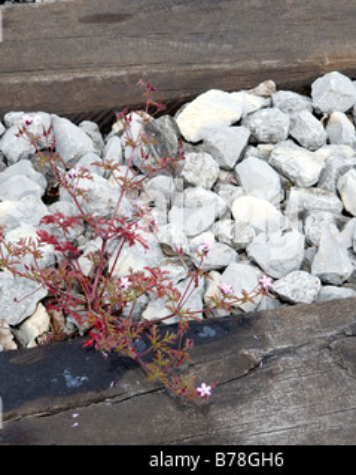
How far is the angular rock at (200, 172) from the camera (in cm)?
294.3
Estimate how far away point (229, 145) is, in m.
3.033
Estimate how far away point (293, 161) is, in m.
2.994
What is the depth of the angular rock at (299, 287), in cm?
253.3
